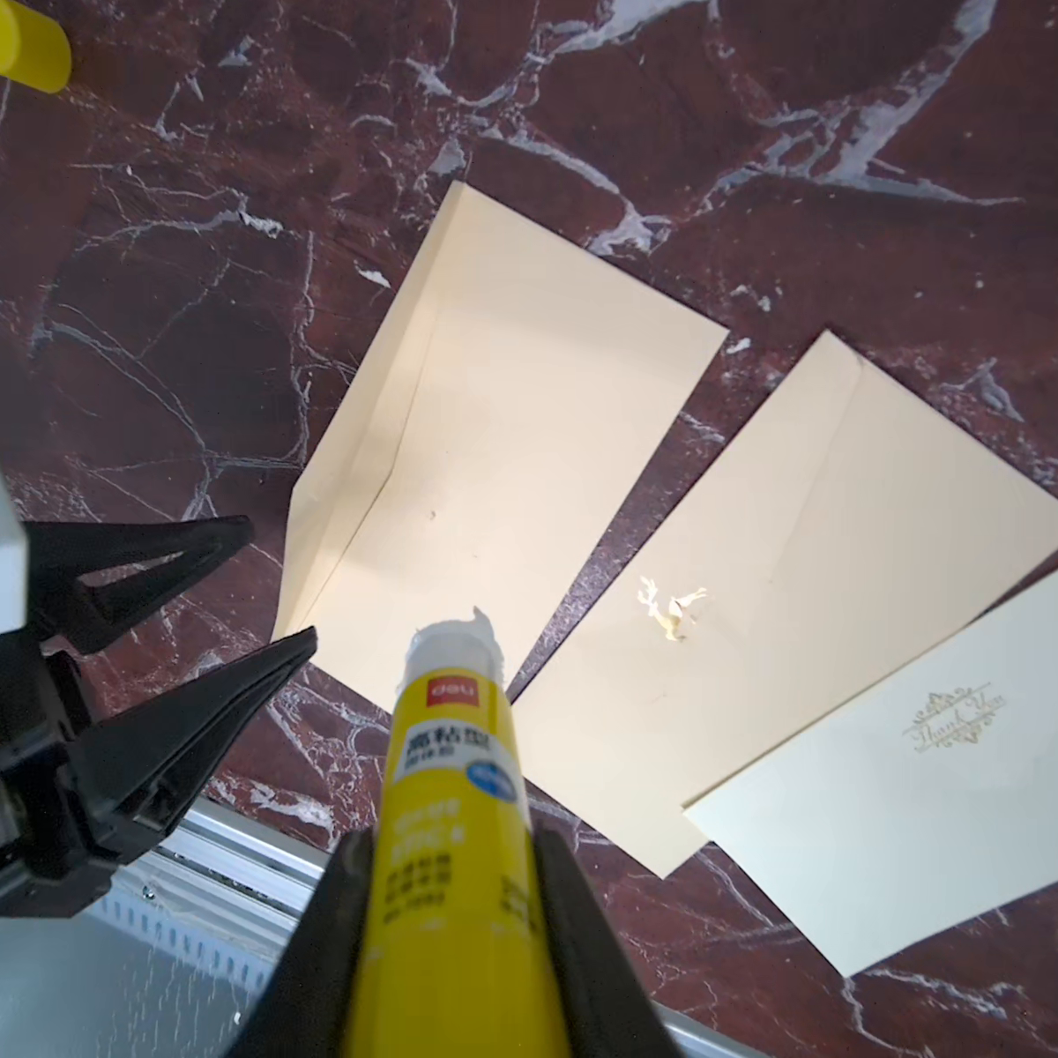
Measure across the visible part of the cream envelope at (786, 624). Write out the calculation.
Real span ≈ 21.8 cm
Edges: (608, 836), (955, 426)
Span in pixels = sqrt((955 - 608)^2 + (836 - 426)^2) = 537 px
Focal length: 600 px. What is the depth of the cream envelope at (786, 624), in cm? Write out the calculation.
Distance from the camera = focal length * real span / span in pixels = 600 * 21.8 / 537 = 24.4 cm
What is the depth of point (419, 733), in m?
0.103
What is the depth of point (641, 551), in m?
0.248
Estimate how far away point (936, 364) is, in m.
0.204
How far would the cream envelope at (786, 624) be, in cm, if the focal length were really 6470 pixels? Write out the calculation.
Distance from the camera = focal length * real span / span in pixels = 6470 * 21.8 / 537 = 262.7 cm
